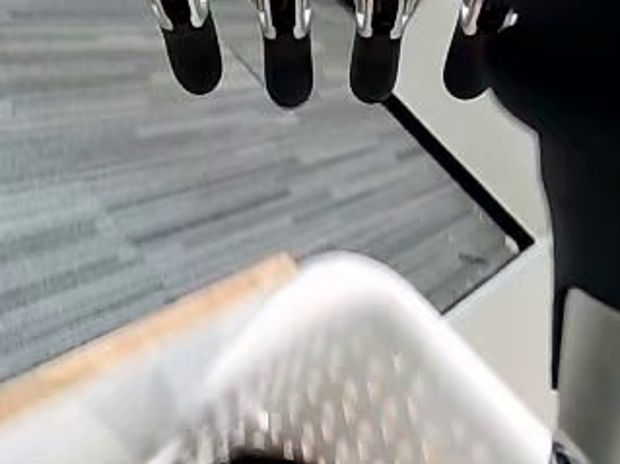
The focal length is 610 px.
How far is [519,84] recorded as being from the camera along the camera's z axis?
75 mm

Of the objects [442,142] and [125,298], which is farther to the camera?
[442,142]

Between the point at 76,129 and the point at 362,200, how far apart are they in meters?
0.549

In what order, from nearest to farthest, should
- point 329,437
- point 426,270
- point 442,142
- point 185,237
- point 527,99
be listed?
1. point 527,99
2. point 329,437
3. point 185,237
4. point 426,270
5. point 442,142

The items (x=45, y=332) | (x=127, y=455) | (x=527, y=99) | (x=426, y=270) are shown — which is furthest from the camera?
(x=426, y=270)

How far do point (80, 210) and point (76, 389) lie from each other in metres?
0.702

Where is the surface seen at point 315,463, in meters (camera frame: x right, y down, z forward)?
(0.002, 0.102, 0.264)

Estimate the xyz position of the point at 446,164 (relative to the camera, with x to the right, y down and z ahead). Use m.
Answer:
(0.341, -0.172, 1.502)

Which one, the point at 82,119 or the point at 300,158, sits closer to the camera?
the point at 82,119

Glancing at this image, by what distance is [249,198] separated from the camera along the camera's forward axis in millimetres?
1060

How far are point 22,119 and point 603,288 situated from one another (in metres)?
0.981

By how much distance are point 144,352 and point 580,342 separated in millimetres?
161

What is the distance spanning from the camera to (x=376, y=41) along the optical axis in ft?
0.591

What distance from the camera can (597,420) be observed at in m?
0.093

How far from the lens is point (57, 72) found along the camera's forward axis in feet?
3.376

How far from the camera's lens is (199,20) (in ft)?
0.486

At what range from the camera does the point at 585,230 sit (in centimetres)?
7.7

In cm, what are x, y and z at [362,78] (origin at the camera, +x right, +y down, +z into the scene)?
(1.7, -5.0, 19.7)

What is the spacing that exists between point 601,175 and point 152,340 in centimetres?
17.5

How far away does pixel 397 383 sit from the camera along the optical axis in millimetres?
248

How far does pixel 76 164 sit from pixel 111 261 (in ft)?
0.590

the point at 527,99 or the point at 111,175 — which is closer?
the point at 527,99

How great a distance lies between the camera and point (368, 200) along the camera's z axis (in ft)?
4.074
